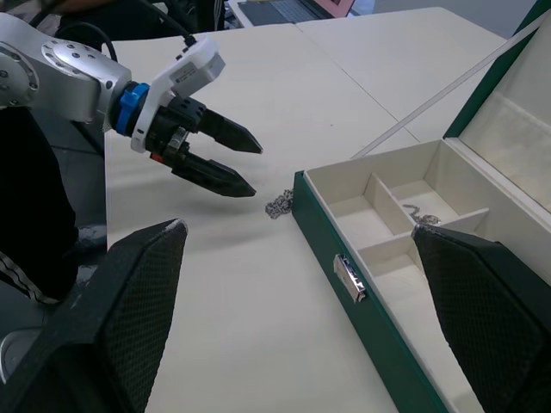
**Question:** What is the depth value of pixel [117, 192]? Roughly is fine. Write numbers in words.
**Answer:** Thirty-six centimetres

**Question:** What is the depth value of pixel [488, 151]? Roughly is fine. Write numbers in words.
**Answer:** Thirty-two centimetres

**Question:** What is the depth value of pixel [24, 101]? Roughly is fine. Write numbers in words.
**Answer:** Twenty-seven centimetres

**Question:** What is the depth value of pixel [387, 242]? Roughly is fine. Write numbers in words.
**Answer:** Twenty-eight centimetres

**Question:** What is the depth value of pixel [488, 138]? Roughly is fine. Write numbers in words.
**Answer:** Thirty-two centimetres

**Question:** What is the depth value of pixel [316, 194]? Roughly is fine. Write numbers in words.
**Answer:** Twenty-nine centimetres

